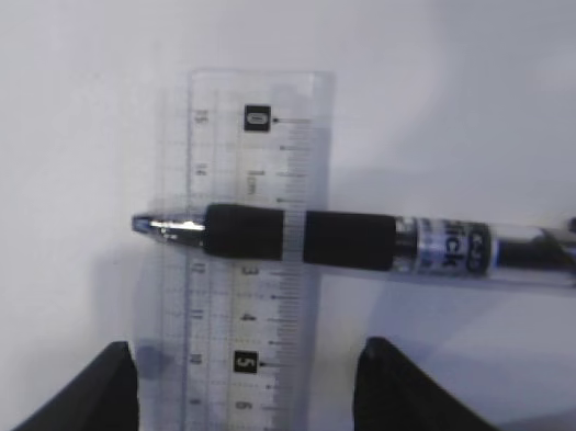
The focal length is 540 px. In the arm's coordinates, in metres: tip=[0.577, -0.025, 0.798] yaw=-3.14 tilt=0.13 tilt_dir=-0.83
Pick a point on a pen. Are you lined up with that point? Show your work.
Pen: at (368, 241)
Where the gripper would land: (241, 355)
Error right in the picture ≈ 0.025 m
Error up in the picture ≈ 0.028 m
Picture right, in the arm's axes = (cos(yaw), sin(yaw)) = (cos(-3.14), sin(-3.14)) = (-1.000, -0.002)
Picture up, in the arm's axes = (-sin(yaw), cos(yaw)) = (0.002, -1.000)
Move = error right * picture right + error up * picture up = 0.025 * (-1.000, -0.002) + 0.028 * (0.002, -1.000) = (-0.025, -0.028) m
New position = tip + move = (0.577, -0.025) + (-0.025, -0.028) = (0.552, -0.053) m
Distance to move = sqrt((-0.025)^2 + (-0.028)^2) = 0.038 m
Lined up (within 0.02 m)? 0.038 >= 0.02, so no
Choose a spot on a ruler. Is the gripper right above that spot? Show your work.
Ruler: at (243, 137)
Where the gripper would land: (241, 355)
Error right in the picture ≈ 0.000 m
Error up in the picture ≈ 0.047 m
Picture right, in the arm's axes = (cos(yaw), sin(yaw)) = (cos(-3.14), sin(-3.14)) = (-1.000, -0.002)
Picture up, in the arm's axes = (-sin(yaw), cos(yaw)) = (0.002, -1.000)
Move = error right * picture right + error up * picture up = 0.000 * (-1.000, -0.002) + 0.047 * (0.002, -1.000) = (0.000, -0.047) m
New position = tip + move = (0.577, -0.025) + (0.000, -0.047) = (0.577, -0.072) m
Distance to move = sqrt(0.000^2 + (-0.047)^2) = 0.047 m
Lined up (within 0.02 m)? 0.047 >= 0.02, so no
